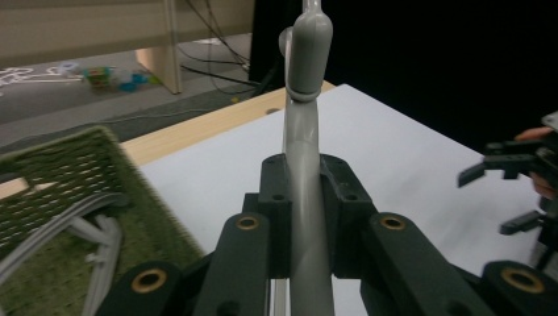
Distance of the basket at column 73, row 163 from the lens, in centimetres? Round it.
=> 33
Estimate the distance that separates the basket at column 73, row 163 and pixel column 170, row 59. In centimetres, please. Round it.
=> 157
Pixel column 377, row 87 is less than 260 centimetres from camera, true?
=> Yes.
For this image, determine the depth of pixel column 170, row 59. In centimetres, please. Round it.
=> 172
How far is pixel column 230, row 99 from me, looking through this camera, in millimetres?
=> 1872
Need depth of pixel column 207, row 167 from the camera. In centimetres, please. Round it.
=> 48
